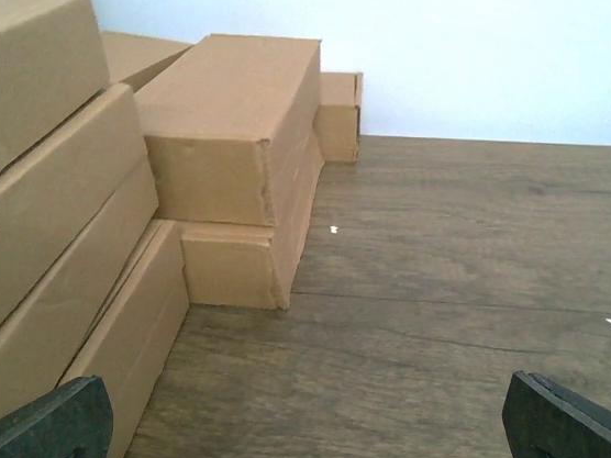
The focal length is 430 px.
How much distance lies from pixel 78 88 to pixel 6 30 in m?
0.033

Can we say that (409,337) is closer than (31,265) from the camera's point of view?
No

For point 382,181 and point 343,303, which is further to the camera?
point 382,181

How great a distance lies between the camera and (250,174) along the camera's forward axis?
0.685ft

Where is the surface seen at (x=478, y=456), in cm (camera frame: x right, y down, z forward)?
(7.5, 9.9, 18.1)

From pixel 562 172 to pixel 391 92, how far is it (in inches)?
7.03

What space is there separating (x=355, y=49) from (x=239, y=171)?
0.276 m

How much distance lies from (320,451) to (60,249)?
0.436 feet

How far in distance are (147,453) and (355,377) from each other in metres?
0.102

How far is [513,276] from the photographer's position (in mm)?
272

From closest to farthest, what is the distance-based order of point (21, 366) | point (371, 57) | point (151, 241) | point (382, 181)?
point (21, 366), point (151, 241), point (382, 181), point (371, 57)

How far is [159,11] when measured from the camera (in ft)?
1.396

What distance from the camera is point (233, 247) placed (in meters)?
0.225

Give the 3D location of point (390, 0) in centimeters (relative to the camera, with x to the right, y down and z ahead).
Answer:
(7.8, -20.8, 39.7)

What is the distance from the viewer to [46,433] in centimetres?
7.2

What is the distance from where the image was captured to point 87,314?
15.2 cm

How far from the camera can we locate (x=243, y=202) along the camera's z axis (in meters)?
0.218

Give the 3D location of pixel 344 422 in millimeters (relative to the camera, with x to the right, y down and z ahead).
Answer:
(18, 89, 195)

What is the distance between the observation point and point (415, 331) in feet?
0.781

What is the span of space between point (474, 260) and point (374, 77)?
9.35 inches

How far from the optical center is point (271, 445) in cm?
18.6

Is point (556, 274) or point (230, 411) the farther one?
point (556, 274)

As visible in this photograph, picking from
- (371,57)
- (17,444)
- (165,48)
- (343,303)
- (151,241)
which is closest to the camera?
(17,444)
